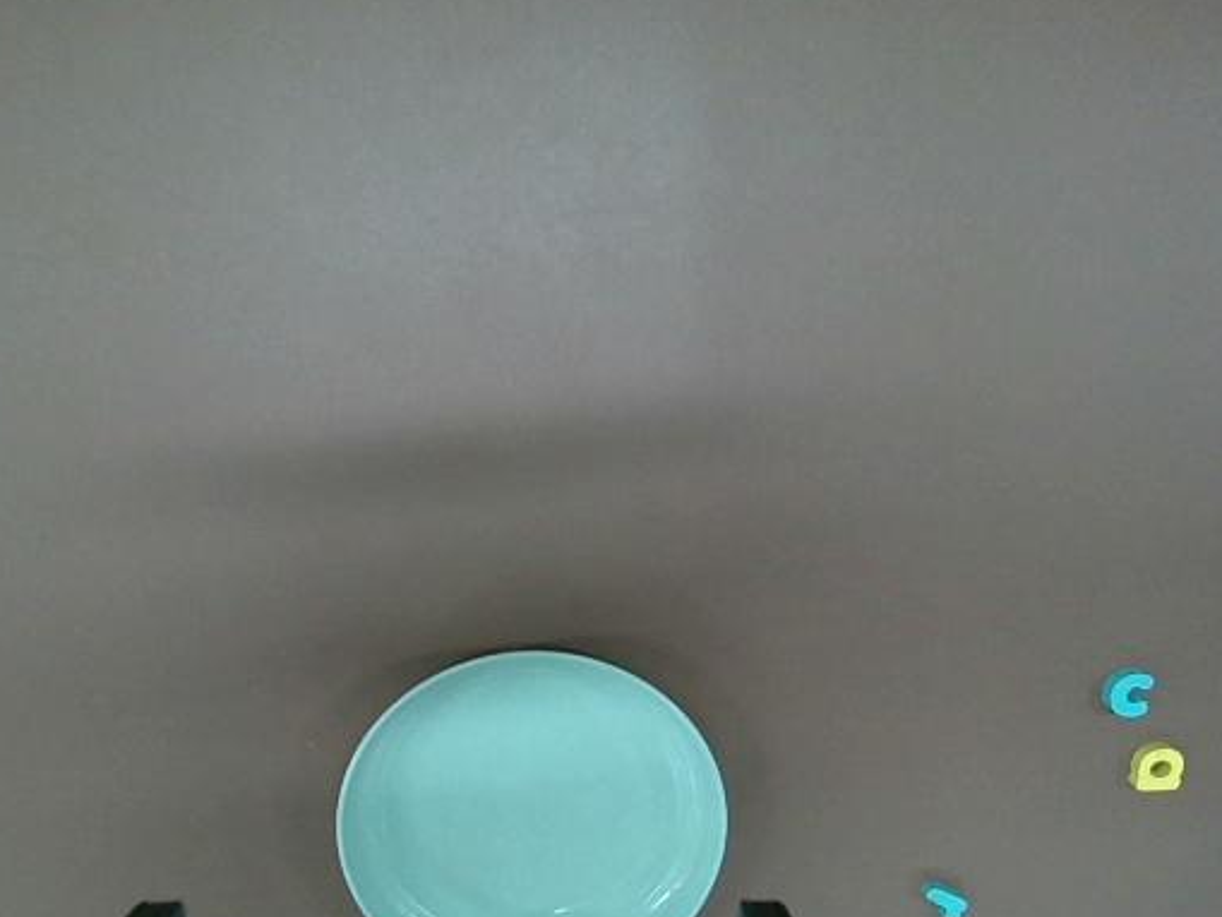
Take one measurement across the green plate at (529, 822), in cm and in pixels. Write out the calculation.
Actual span ≈ 19.7 cm
Opposite edges: (337, 823), (726, 823)
Span in pixels = 726 - 337 = 389 px
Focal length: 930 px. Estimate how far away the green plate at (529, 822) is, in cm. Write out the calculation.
Depth = focal length · actual span / span in pixels = 930 · 19.7 / 389 = 47.1 cm
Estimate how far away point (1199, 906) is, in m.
0.520
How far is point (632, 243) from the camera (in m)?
0.418
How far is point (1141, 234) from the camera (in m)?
0.421
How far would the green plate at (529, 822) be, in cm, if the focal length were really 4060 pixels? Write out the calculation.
Depth = focal length · actual span / span in pixels = 4060 · 19.7 / 389 = 205.6 cm
